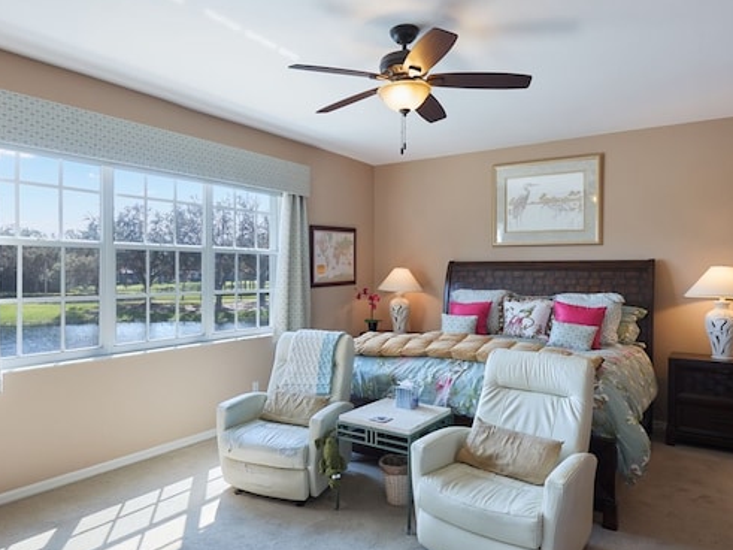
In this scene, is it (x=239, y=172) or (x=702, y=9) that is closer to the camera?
(x=702, y=9)

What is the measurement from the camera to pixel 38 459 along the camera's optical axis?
3.23 meters

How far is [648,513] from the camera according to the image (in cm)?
315

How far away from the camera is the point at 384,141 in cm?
527

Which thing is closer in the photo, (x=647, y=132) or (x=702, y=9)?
(x=702, y=9)

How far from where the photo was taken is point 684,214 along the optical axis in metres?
4.74

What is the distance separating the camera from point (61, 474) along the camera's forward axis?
3355 millimetres

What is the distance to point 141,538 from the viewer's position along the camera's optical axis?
8.95 feet

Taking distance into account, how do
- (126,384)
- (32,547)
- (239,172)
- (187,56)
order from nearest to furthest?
(32,547)
(187,56)
(126,384)
(239,172)

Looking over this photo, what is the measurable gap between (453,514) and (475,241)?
12.4 ft

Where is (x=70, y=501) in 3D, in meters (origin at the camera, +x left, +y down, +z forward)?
(1.83, 1.40, 3.13)

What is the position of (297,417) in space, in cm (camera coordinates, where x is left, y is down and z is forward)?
(47, 96, 346)

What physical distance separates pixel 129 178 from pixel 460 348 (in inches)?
110

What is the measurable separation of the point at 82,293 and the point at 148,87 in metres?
1.58

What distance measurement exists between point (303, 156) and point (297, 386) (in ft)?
8.74

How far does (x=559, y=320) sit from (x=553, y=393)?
5.94 ft

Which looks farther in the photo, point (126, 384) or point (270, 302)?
point (270, 302)

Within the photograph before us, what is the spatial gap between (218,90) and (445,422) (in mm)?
2825

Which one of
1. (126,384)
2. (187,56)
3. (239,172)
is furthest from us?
(239,172)

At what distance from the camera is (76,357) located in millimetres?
3542

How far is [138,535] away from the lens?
9.04ft

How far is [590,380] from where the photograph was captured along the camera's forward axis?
272 cm

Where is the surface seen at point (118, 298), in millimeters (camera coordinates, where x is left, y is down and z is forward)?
(1874, 174, 3795)
